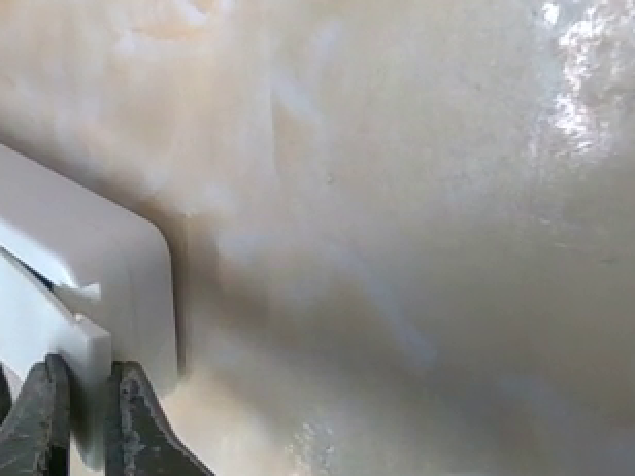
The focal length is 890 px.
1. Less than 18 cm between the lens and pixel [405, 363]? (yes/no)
Yes.
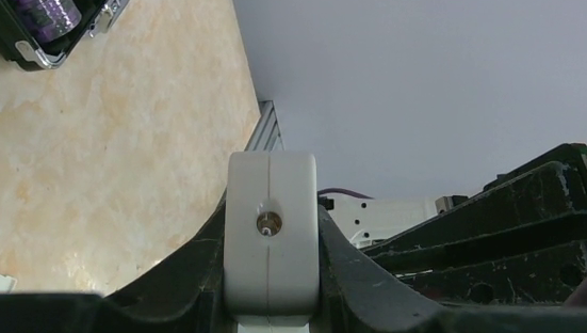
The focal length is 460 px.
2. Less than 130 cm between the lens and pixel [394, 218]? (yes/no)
Yes.
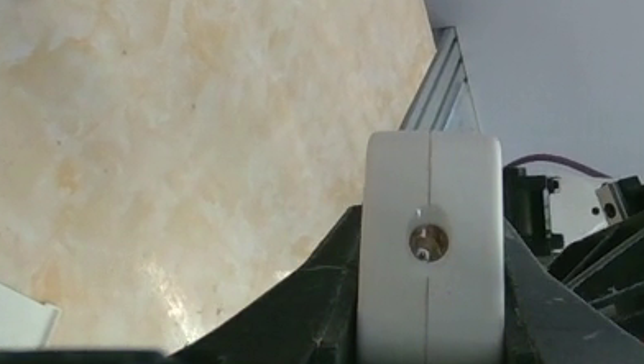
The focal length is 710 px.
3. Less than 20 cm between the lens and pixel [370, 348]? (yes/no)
Yes.
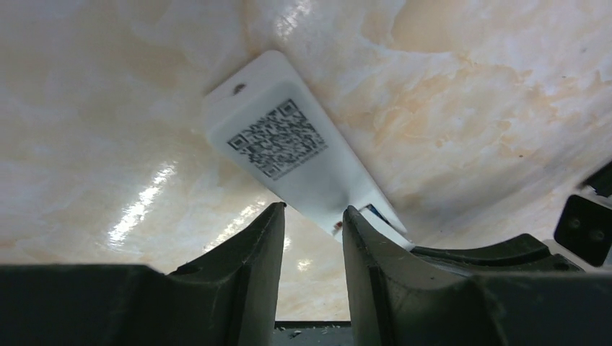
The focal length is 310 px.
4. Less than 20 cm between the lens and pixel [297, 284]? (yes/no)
No.
